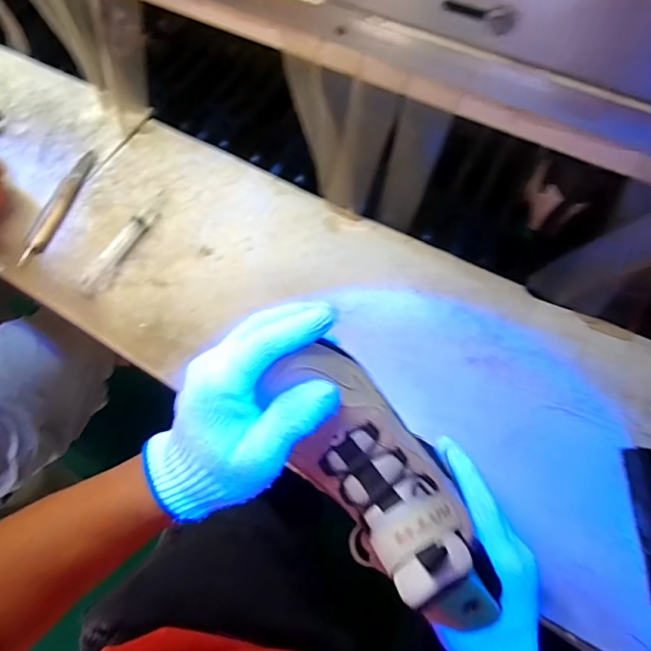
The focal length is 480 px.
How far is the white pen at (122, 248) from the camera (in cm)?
59.6
